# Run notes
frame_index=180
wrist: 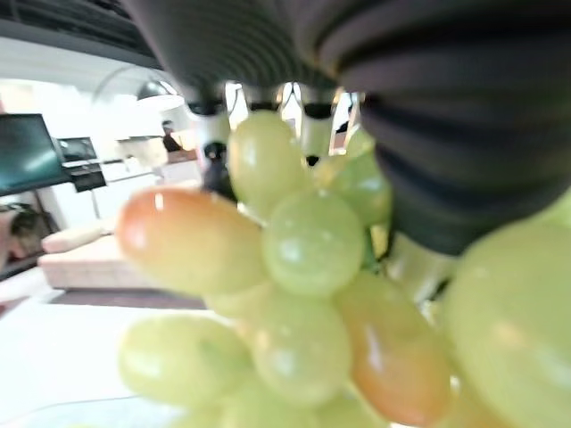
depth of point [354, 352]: 6 centimeters
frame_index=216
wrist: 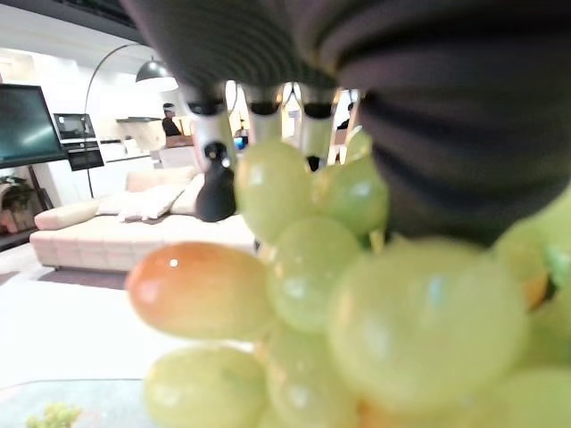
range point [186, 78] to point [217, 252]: 6 centimeters
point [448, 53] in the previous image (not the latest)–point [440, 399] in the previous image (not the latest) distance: 7 centimeters
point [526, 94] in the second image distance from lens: 4 centimeters
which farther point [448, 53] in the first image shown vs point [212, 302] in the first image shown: point [212, 302] in the first image shown
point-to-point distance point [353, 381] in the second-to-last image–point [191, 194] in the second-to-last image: 6 centimeters
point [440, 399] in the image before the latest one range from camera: 6 centimeters
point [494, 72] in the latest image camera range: 4 centimeters
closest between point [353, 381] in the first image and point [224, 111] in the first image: point [353, 381] in the first image
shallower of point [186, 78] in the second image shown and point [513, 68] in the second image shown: point [513, 68] in the second image shown
